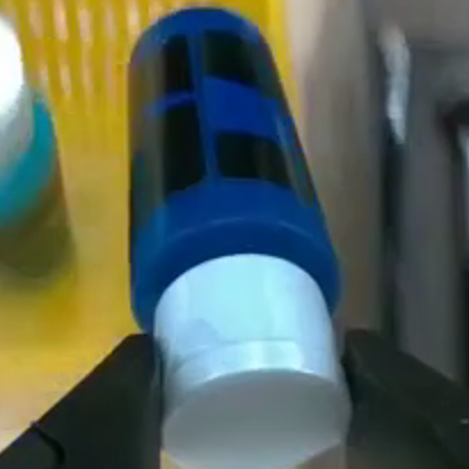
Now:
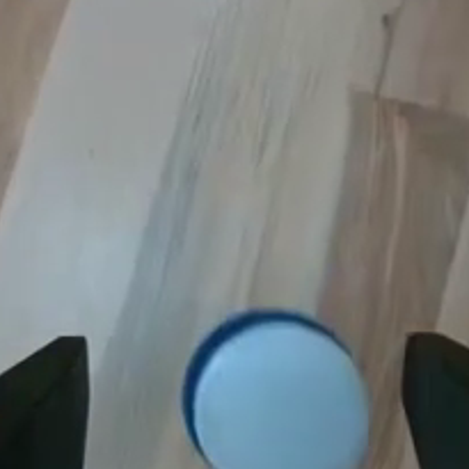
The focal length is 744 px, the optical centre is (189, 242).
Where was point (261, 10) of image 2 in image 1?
out of view
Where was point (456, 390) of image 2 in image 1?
on the gripper
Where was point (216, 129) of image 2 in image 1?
out of view
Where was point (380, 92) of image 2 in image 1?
out of view
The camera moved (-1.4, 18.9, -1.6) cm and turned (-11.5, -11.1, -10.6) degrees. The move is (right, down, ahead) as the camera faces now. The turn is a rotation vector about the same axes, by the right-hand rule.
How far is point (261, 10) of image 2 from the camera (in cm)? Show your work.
Match in image 1: out of view, so can't triangulate
Depth ≈ 22.6 cm
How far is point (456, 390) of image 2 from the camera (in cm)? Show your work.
Match in image 1: it moves with the camera, so can't triangulate
Depth ≈ 8.9 cm
